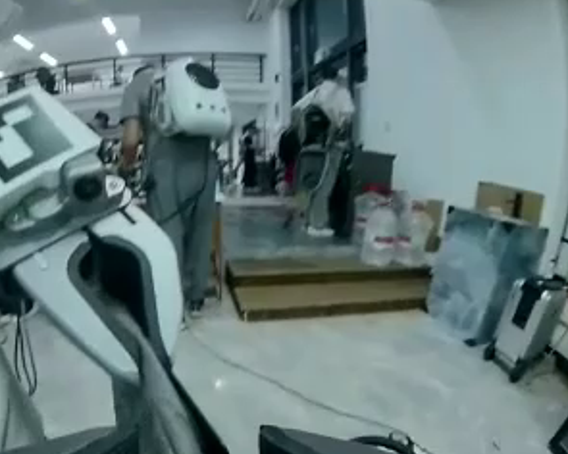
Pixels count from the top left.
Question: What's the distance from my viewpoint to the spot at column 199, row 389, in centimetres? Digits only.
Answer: 116.5

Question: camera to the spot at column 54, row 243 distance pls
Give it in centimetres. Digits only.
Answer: 13.4

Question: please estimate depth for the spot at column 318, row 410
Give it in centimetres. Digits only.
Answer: 115.0

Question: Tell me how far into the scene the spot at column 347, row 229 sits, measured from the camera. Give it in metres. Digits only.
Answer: 3.030

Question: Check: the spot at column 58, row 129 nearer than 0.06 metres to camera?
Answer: Nope

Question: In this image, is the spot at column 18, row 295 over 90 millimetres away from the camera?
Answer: Yep

